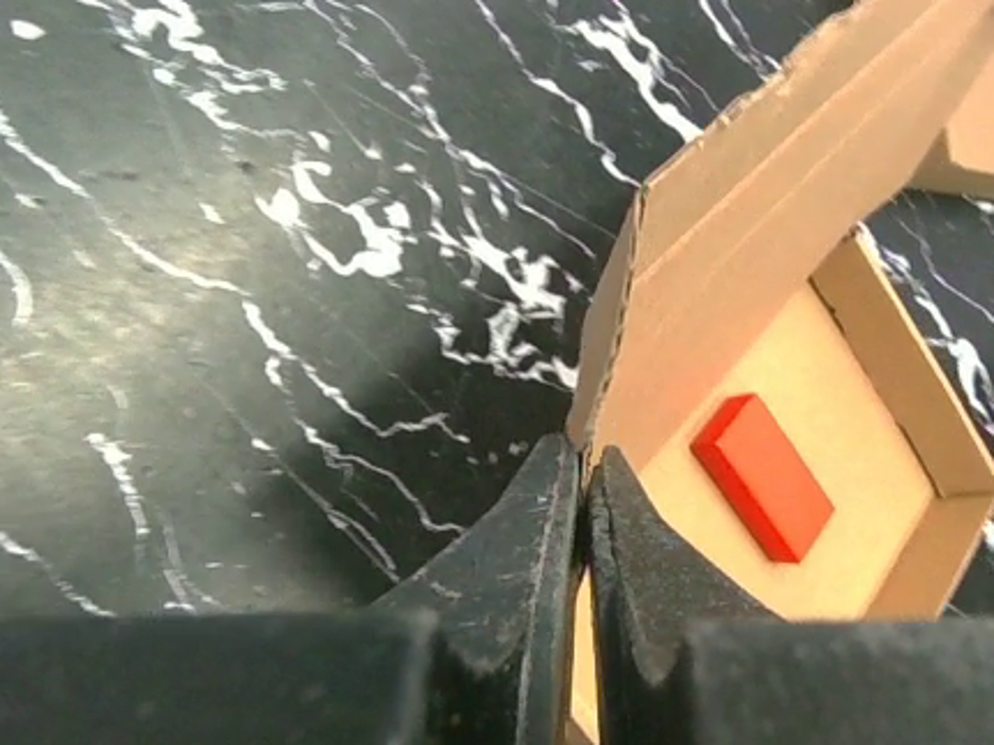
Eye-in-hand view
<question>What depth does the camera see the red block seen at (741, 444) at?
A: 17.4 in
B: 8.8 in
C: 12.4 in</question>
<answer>C</answer>
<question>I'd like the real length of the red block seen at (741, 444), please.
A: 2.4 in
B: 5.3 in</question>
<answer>A</answer>
